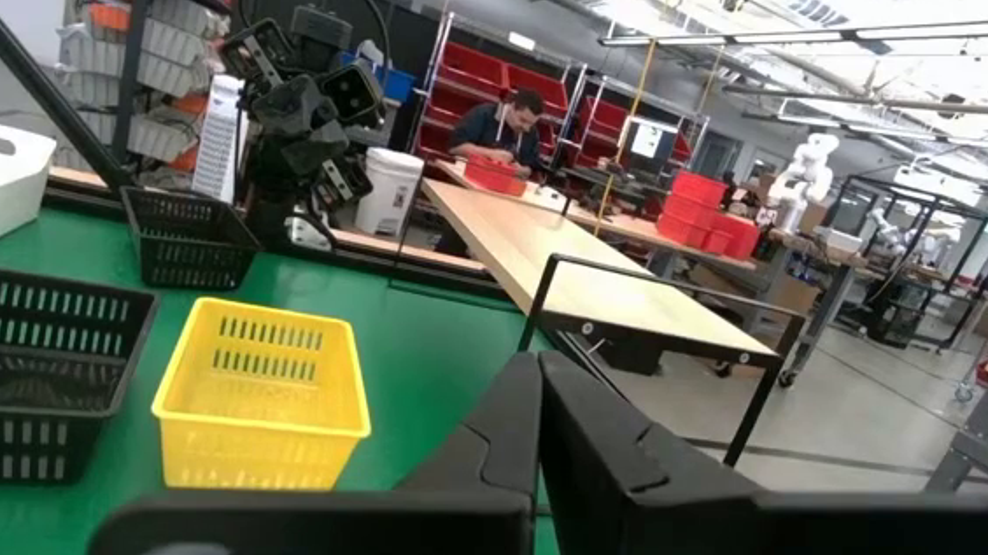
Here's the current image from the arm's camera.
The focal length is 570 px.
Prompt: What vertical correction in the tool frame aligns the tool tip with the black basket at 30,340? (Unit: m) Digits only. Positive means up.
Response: -0.116

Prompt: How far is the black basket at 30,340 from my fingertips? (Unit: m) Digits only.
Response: 0.405

